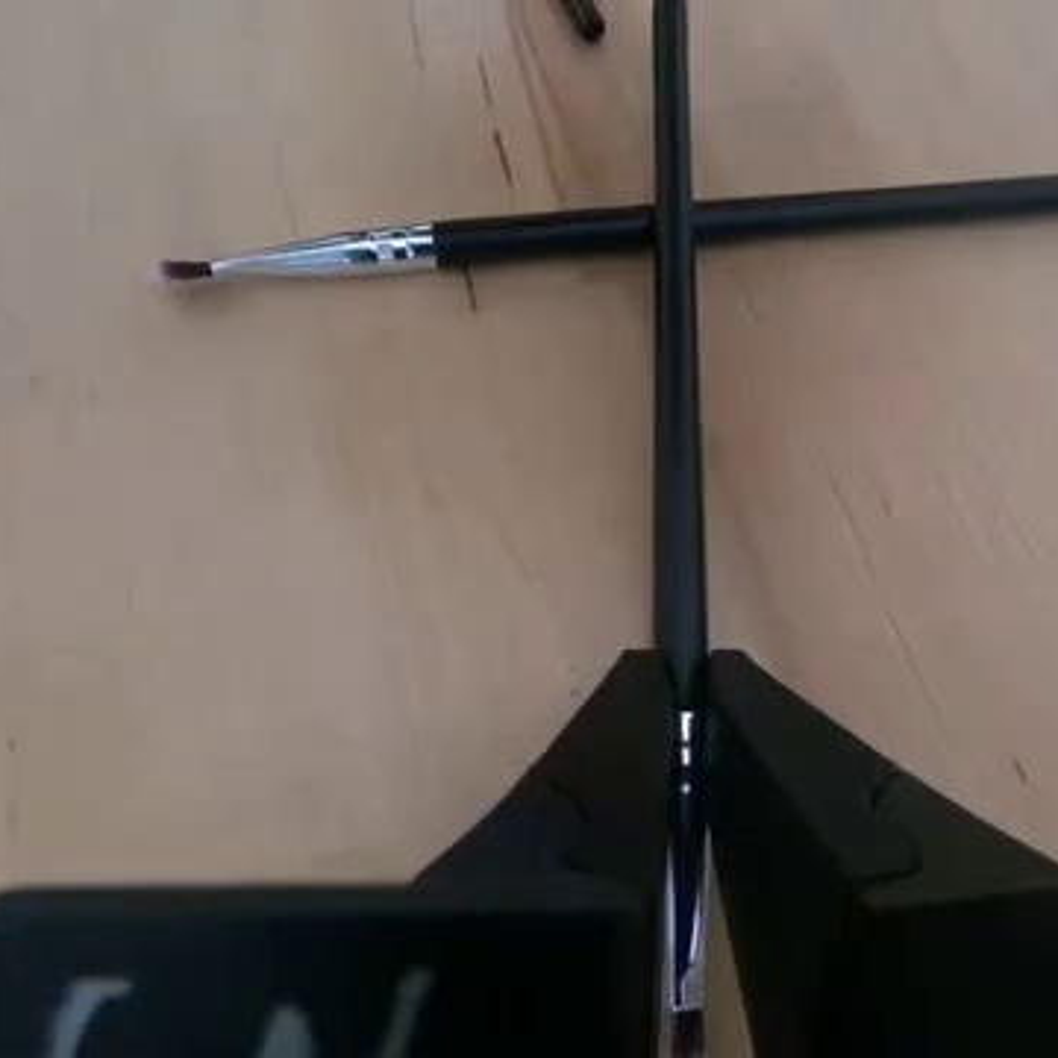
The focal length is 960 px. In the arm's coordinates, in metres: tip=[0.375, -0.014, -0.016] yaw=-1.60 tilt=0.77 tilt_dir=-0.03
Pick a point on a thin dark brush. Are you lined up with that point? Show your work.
Thin dark brush: pixel (677, 351)
Where the gripper would land if lowered straight down: (689, 703)
Error right in the image ≈ -0.001 m
Error up in the image ≈ 0.038 m
Image right, in the arm's axes = (cos(yaw), sin(yaw)) = (cos(-1.60), sin(-1.60)) = (-0.029, -1.000)
Image up, in the arm's axes = (-sin(yaw), cos(yaw)) = (1.000, -0.029)
Move = error right · image right + error up · image up = -0.001 · (-0.029, -1.000) + 0.038 · (1.000, -0.029) = (0.038, 0.000) m
New position = tip + move = (0.375, -0.014) + (0.038, 0.000) = (0.413, -0.014) m
Distance to move = √(0.038² + 0.000²) = 0.038 m
Lined up (within 0.02 m)? 0.038 ≥ 0.02, so no
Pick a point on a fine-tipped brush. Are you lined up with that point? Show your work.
Fine-tipped brush: pixel (668, 227)
Where the gripper would land if lowered straight down: (689, 703)
Error right in the image ≈ -0.002 m
Error up in the image ≈ 0.055 m
Image right, in the arm's axes = (cos(yaw), sin(yaw)) = (cos(-1.60), sin(-1.60)) = (-0.029, -1.000)
Image up, in the arm's axes = (-sin(yaw), cos(yaw)) = (1.000, -0.029)
Move = error right · image right + error up · image up = -0.002 · (-0.029, -1.000) + 0.055 · (1.000, -0.029) = (0.055, 0.000) m
New position = tip + move = (0.375, -0.014) + (0.055, 0.000) = (0.430, -0.014) m
Distance to move = √(0.055² + 0.000²) = 0.055 m
Lined up (within 0.02 m)? 0.055 ≥ 0.02, so no
